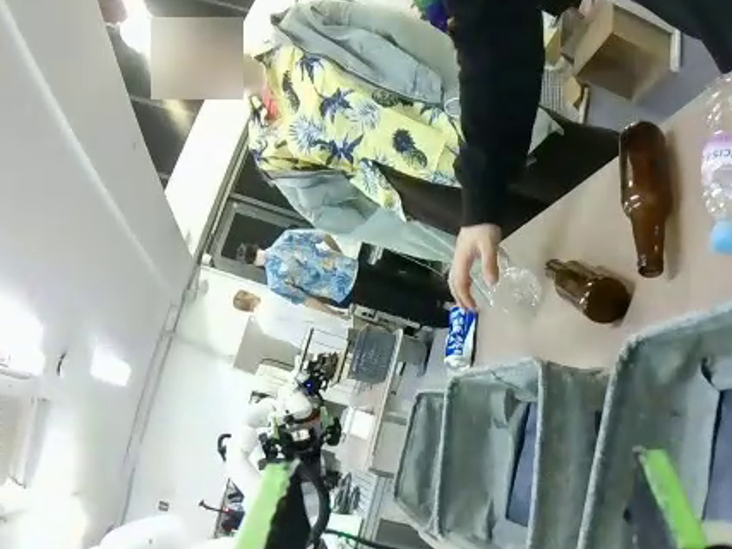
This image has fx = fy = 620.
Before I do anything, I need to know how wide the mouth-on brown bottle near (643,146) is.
That'd be about 53 millimeters.
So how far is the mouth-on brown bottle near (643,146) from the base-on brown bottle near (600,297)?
The distance is about 173 millimeters.
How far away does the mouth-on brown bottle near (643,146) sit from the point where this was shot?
I'd estimate 643 millimeters.
